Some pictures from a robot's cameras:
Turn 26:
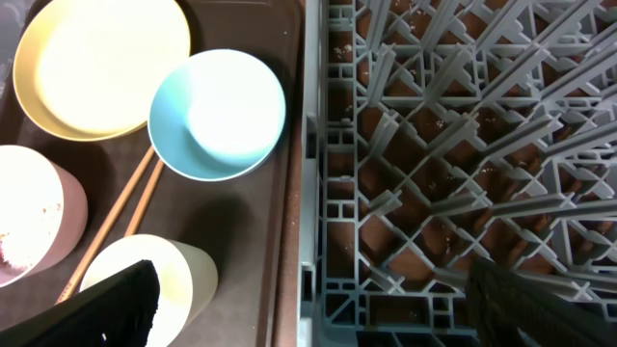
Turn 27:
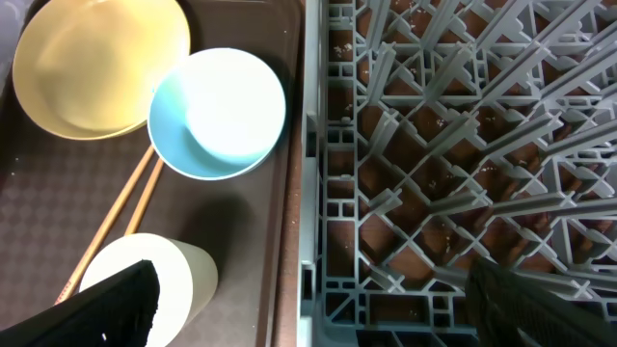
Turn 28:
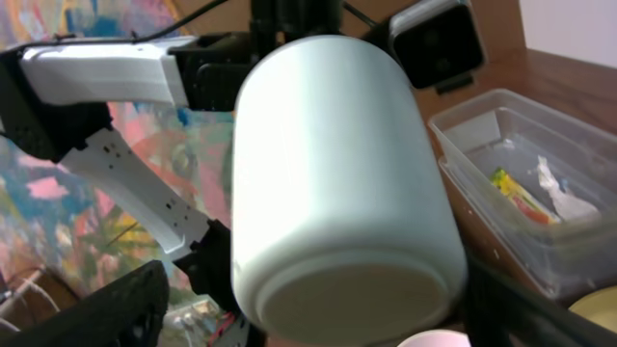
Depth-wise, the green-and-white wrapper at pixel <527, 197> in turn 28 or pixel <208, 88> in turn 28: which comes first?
pixel <208, 88> in turn 28
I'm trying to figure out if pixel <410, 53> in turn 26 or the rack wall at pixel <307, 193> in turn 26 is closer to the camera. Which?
rack wall at pixel <307, 193> in turn 26
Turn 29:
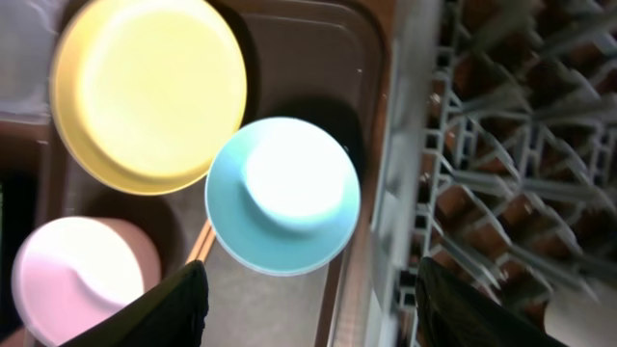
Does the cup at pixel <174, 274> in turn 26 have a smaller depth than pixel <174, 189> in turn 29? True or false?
True.
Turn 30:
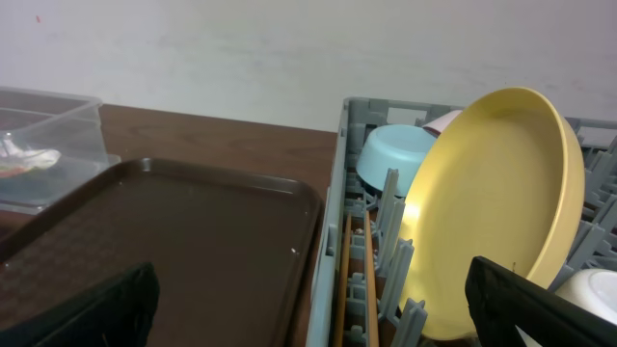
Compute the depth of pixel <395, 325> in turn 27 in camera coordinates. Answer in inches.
10.1
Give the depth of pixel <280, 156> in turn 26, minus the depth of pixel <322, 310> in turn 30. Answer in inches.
5.5
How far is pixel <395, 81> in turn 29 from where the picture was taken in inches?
10.1
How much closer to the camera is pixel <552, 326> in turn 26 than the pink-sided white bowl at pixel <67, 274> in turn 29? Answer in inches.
9.0
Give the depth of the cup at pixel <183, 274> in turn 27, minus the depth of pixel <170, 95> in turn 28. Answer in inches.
-3.3
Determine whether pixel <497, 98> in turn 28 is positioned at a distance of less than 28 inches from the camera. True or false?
True.
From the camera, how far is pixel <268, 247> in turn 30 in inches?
13.2
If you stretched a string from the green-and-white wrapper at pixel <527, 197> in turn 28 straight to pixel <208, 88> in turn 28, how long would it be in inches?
16.8
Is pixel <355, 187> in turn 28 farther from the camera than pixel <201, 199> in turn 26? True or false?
False.
